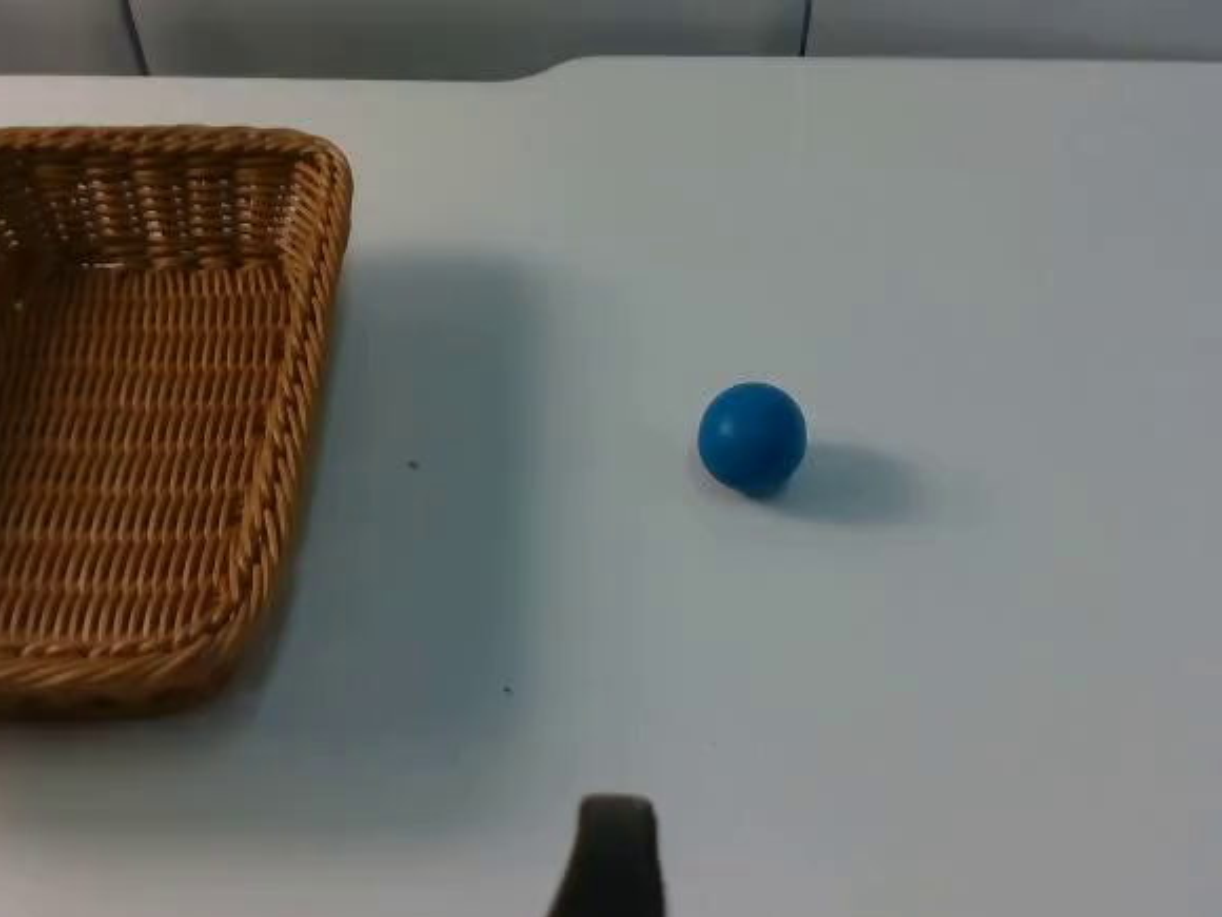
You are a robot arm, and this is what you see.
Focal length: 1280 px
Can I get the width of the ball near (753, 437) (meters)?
around 0.044m
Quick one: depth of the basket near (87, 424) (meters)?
around 0.544m
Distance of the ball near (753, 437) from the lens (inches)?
around 19.5in
